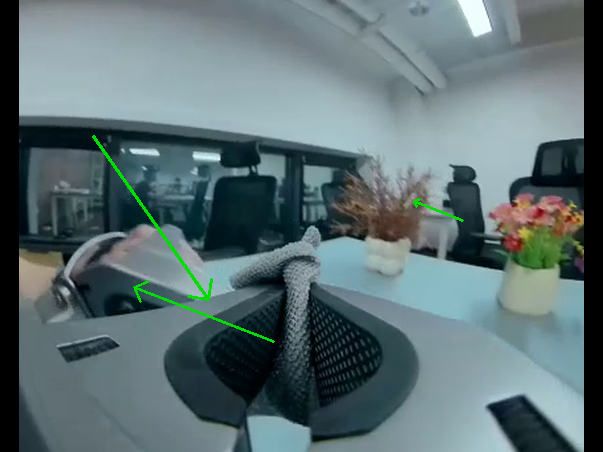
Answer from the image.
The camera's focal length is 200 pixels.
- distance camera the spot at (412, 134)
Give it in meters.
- 2.68 meters
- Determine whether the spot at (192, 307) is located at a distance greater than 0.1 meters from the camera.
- No
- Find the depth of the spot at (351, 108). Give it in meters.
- 2.20 meters
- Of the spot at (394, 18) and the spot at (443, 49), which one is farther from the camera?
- The spot at (443, 49)
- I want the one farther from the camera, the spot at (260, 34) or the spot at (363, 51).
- The spot at (363, 51)
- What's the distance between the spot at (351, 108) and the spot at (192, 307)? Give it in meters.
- 2.69 meters
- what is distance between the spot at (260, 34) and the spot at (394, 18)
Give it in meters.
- 1.33 meters
